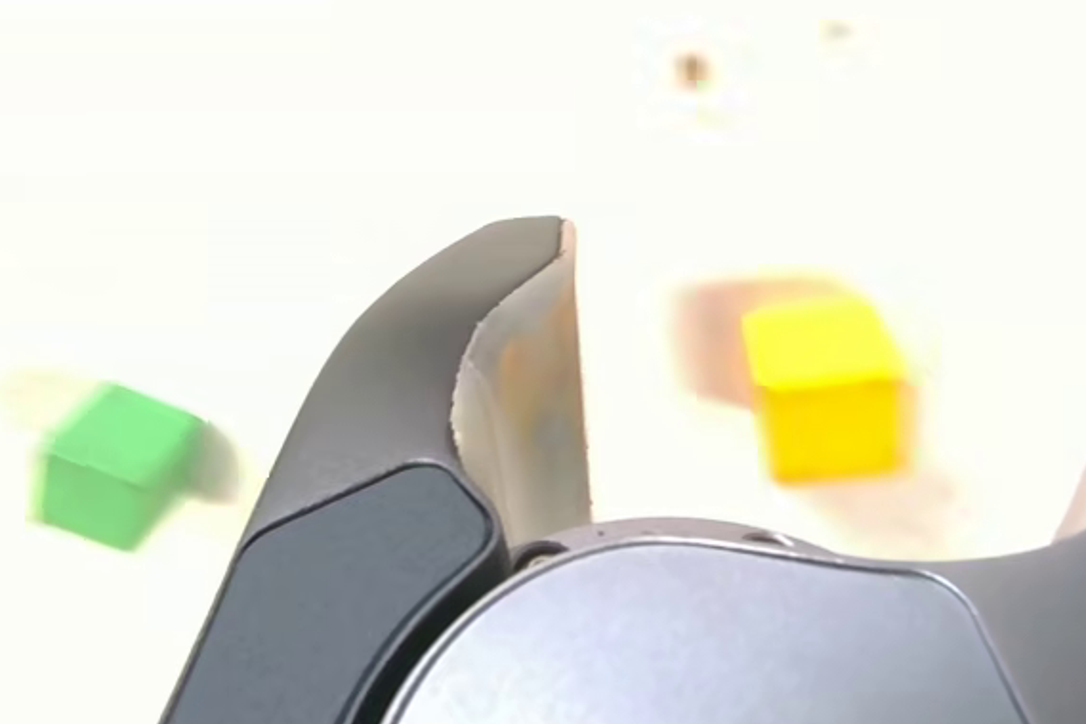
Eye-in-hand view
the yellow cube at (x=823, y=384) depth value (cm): 22
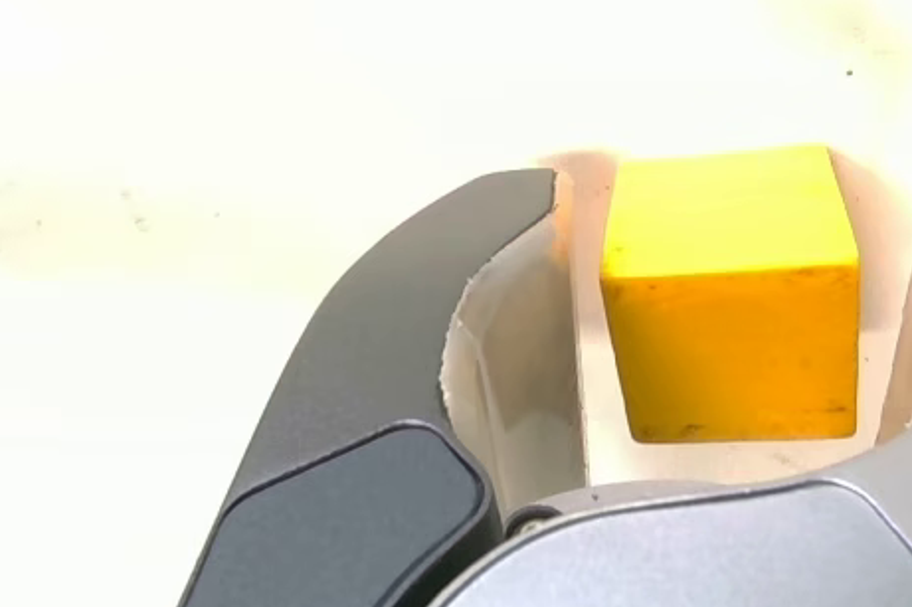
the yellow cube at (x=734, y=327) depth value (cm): 12
